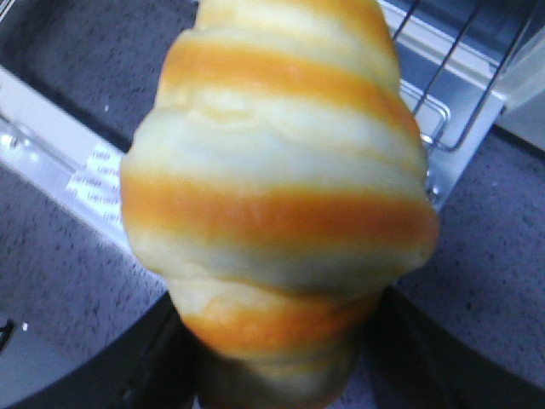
Q: What depth would a depth sensor at the camera report for the point at 339,149?
A: Approx. 0.081 m
Q: How far away from the viewer does the point at 360,341 sit?
A: Approx. 0.098 m
Q: How far away does the point at 457,383 sit from the point where this was shot?
A: Approx. 0.066 m
Q: What's the depth to the point at 130,97?
A: Approx. 0.264 m
